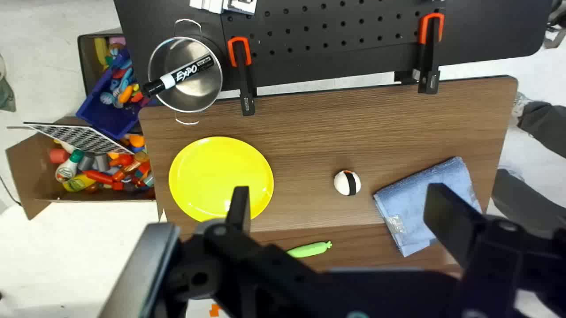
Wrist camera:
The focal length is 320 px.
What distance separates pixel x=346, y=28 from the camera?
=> 17.6 inches
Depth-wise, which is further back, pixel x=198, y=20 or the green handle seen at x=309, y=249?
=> the green handle seen at x=309, y=249
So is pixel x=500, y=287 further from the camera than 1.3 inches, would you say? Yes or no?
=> yes
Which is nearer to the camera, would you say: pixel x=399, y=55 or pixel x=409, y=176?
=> pixel x=399, y=55
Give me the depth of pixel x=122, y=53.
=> 42.9 inches
